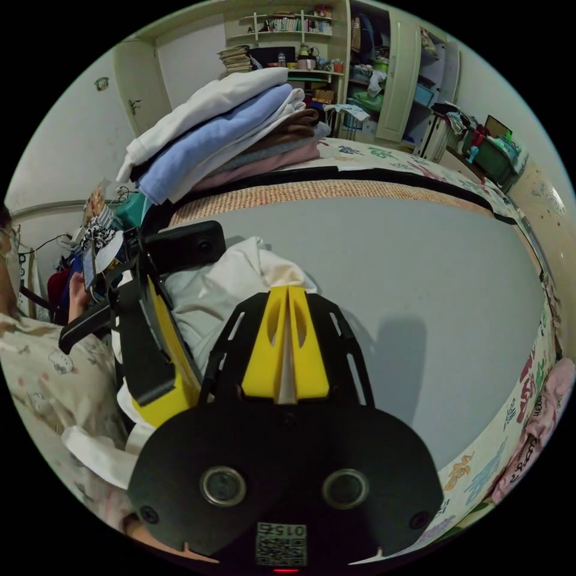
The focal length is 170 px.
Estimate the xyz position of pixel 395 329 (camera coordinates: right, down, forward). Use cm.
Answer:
(20.5, 6.5, 26.7)

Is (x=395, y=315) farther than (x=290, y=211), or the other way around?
(x=290, y=211)

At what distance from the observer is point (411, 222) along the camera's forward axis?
0.389 metres

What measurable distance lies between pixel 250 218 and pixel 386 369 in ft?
1.488

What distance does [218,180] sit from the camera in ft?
1.599

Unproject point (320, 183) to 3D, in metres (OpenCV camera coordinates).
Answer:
(0.123, -0.367, 0.483)

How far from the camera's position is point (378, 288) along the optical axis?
0.304 metres

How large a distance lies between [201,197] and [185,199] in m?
0.060

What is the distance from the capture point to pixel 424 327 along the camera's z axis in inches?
10.30

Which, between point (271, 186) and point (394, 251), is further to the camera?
point (271, 186)

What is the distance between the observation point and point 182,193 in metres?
0.435

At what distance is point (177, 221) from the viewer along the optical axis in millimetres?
449

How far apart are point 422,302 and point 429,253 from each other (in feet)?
0.538

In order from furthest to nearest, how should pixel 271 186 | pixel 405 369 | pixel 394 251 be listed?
1. pixel 271 186
2. pixel 394 251
3. pixel 405 369

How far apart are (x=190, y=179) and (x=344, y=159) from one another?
632mm

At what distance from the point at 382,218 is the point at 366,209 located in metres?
0.052

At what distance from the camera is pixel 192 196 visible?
0.499 m

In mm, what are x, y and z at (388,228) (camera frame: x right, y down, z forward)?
(277, -171, 376)

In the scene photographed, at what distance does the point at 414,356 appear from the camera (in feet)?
0.790

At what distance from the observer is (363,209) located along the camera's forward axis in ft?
1.351

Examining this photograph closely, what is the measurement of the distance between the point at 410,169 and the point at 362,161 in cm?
30.6

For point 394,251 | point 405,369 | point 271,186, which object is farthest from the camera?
point 271,186

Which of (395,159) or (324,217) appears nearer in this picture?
(324,217)
